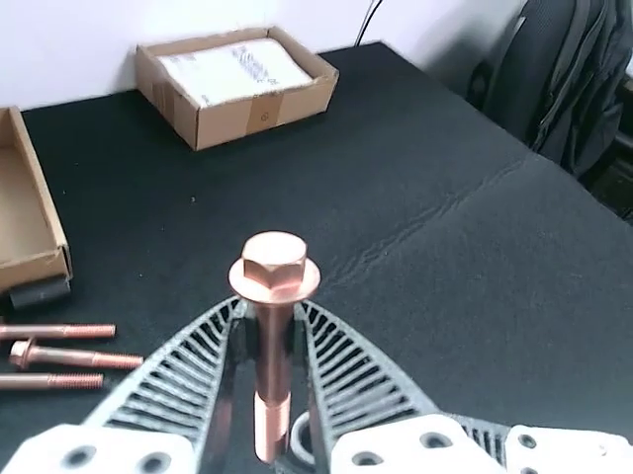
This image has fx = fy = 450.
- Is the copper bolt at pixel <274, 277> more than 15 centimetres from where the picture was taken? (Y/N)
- N
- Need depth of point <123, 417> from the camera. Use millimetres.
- approx. 83 millimetres
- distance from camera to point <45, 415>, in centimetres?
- approx. 26.9 centimetres
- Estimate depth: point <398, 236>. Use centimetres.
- approx. 46.6 centimetres
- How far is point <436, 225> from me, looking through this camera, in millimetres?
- approx. 495 millimetres
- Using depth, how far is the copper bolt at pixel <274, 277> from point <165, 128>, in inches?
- approx. 16.2 inches
